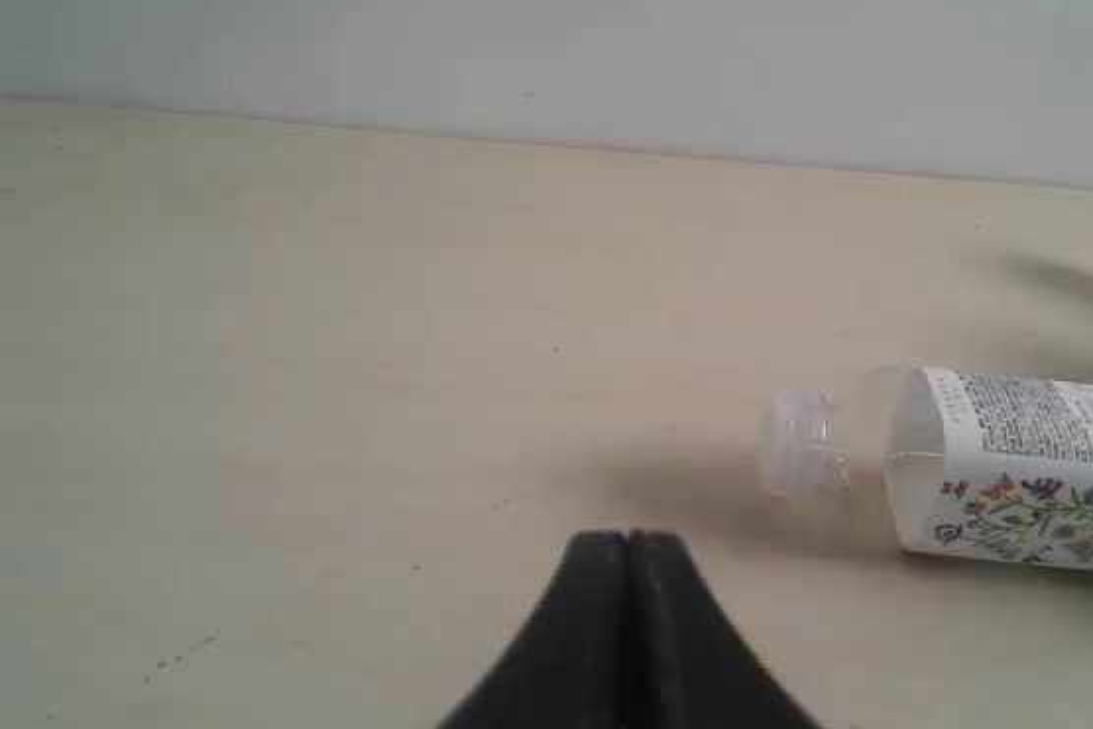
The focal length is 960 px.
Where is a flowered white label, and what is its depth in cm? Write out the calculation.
Position in the image: (1062, 474)
Edges: (1062, 569), (1080, 383)
Span in the image = √((1080 - 1062)² + (569 - 383)²) = 187 px
Actual span ≈ 6.9 cm
Depth = focal length · actual span / span in the image = 960 · 6.9 / 187 = 35.4 cm
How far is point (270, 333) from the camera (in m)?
0.448
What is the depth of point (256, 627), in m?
0.316
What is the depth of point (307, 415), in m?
0.403
